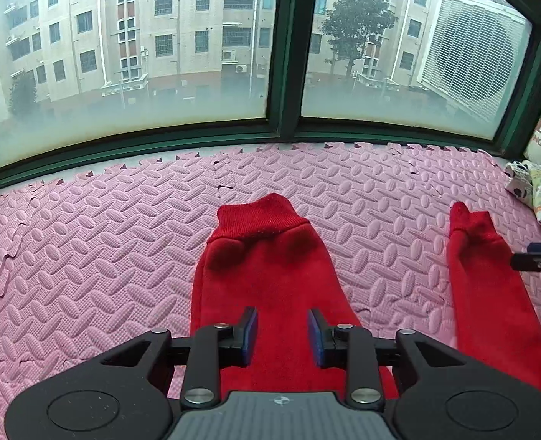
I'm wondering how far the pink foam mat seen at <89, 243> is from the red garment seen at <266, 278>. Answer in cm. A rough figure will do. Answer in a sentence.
A string stretched from the red garment seen at <266, 278> to the pink foam mat seen at <89, 243> would measure 19 cm.
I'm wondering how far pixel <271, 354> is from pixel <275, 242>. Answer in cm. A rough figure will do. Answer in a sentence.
A string stretched from pixel <275, 242> to pixel <271, 354> would measure 10 cm.
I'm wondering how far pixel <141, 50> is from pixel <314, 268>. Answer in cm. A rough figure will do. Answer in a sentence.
A string stretched from pixel <314, 268> to pixel <141, 50> would measure 39 cm.
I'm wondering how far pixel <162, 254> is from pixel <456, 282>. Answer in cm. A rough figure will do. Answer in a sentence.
A string stretched from pixel <456, 282> to pixel <162, 254> would measure 28 cm.
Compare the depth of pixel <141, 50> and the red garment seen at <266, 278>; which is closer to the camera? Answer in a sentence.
Out of pixel <141, 50> and the red garment seen at <266, 278>, closest to the camera is the red garment seen at <266, 278>.
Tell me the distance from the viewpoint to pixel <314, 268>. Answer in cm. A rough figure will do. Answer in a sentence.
Pixel <314, 268> has a depth from the camera of 23 cm.
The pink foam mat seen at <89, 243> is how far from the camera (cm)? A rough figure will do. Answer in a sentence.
Looking through the camera, the pink foam mat seen at <89, 243> is about 26 cm away.
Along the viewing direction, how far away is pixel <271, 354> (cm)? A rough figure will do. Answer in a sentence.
Pixel <271, 354> has a depth from the camera of 18 cm.
